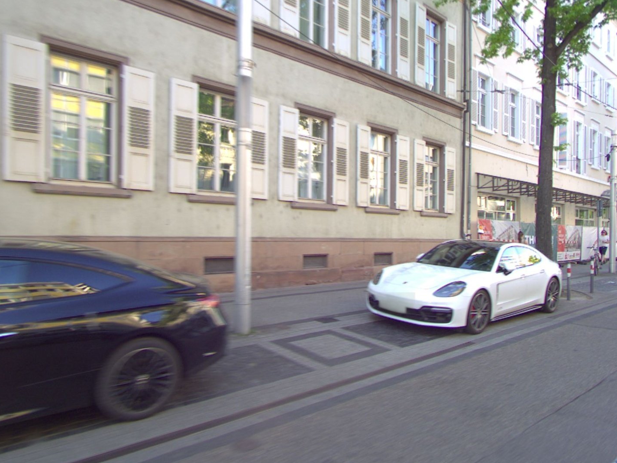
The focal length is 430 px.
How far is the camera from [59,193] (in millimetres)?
7633

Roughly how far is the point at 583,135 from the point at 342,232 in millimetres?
20806

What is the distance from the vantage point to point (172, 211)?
355 inches

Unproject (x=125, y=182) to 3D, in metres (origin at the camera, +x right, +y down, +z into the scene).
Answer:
(-3.60, -0.93, 8.34)

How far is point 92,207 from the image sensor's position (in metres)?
7.98

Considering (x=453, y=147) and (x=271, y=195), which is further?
(x=453, y=147)

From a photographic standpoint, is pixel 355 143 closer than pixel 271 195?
No

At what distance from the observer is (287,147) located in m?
10.9

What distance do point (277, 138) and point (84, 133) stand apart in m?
4.38

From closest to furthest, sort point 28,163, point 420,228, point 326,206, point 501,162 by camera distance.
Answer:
point 28,163 → point 326,206 → point 420,228 → point 501,162

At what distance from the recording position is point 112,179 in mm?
8411

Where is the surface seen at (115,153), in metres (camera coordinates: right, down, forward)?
(-3.82, -1.47, 8.41)

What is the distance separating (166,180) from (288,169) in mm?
3261

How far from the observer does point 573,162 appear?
24.3 m

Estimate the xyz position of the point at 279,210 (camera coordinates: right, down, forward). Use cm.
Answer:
(-75, -52, 1087)

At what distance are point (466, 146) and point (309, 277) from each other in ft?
29.9

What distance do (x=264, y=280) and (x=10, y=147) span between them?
5.74m

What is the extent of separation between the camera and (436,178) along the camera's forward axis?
1584 cm

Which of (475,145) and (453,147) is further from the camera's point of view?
(475,145)

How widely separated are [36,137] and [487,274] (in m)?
8.03

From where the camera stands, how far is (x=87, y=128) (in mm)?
8618

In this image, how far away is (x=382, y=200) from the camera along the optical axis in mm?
14444

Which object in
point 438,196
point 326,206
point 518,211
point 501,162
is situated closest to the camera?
point 326,206
